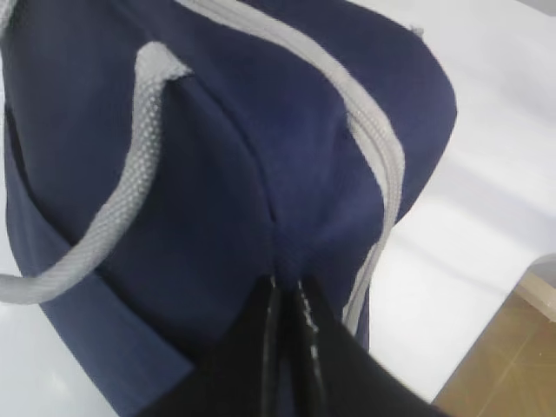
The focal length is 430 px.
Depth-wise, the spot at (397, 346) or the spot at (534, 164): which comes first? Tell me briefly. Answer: Should be the spot at (397, 346).
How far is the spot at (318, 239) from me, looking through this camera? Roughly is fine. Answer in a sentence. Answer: It's about 11 cm away.
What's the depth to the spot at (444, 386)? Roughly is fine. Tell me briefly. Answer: Maybe 31 cm.
